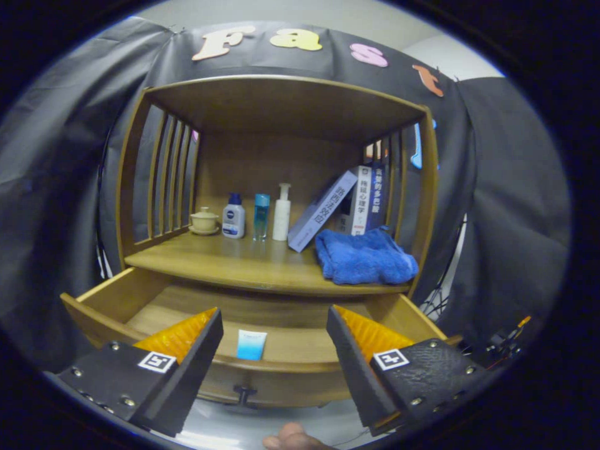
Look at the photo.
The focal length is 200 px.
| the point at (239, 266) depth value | 14 inches. |
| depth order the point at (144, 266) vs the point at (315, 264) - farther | The point at (315, 264). |
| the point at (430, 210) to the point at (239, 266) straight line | 14 inches. |
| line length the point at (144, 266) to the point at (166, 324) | 5 inches. |
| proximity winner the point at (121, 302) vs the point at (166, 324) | The point at (121, 302). |
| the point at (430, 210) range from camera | 12 inches. |
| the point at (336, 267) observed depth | 12 inches. |
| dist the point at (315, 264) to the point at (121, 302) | 15 inches. |
